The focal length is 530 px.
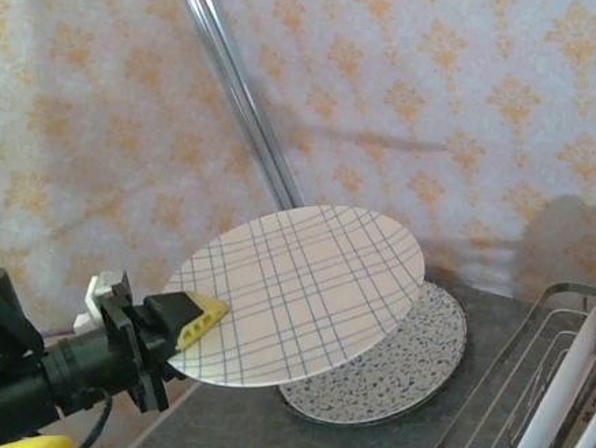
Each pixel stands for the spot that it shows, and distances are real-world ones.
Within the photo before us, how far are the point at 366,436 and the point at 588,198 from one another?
362mm

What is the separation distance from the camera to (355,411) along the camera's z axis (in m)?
0.607

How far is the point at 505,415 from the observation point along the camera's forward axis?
0.556 meters

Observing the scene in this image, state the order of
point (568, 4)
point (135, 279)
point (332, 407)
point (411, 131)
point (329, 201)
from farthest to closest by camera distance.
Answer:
point (329, 201) → point (135, 279) → point (411, 131) → point (332, 407) → point (568, 4)

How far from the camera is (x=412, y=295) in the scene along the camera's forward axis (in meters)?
0.433

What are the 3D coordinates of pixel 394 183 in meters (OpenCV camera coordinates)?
(0.135, -0.055, 0.739)

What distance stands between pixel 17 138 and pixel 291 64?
13.97 inches

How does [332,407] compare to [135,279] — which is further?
[135,279]

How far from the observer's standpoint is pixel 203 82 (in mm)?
812

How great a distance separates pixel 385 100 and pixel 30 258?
48.4 centimetres

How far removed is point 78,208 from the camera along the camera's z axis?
721 mm

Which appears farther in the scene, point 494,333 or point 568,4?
point 494,333

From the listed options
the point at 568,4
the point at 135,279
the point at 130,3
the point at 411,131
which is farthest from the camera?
the point at 135,279

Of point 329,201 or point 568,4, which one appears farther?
point 329,201

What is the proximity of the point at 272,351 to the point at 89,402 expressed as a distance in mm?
143

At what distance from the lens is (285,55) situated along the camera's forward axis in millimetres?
748

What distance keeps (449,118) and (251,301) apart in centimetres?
31.5

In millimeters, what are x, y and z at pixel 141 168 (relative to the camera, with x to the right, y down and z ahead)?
(-217, -76, 769)

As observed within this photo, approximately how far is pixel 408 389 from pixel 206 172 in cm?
44.6

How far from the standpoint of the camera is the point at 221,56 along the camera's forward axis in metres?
0.806

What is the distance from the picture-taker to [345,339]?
414 millimetres

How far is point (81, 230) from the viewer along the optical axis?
72.7cm

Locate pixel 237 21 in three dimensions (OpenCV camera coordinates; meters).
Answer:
(-0.083, -0.284, 0.778)
